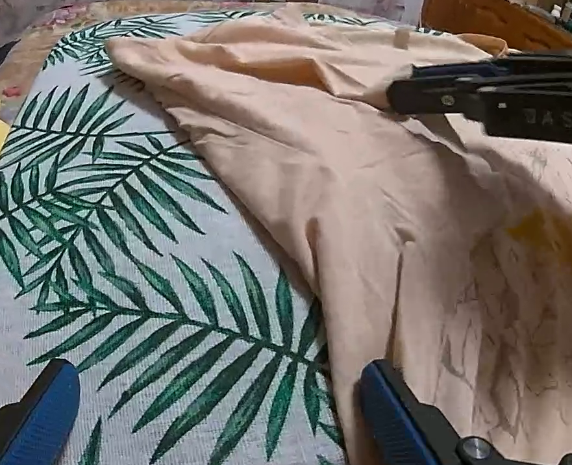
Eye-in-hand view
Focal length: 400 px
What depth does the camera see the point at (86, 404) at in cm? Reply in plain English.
Seen from the camera, the point at (86, 404) lies at a depth of 9.9 centimetres.

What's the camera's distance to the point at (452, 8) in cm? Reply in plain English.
The depth of the point at (452, 8) is 176.6 centimetres.

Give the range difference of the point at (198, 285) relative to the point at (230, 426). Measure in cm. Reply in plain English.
With the point at (230, 426) set to zero depth, the point at (198, 285) sits at 3.0 centimetres.

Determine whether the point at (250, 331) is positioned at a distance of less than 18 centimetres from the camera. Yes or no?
yes

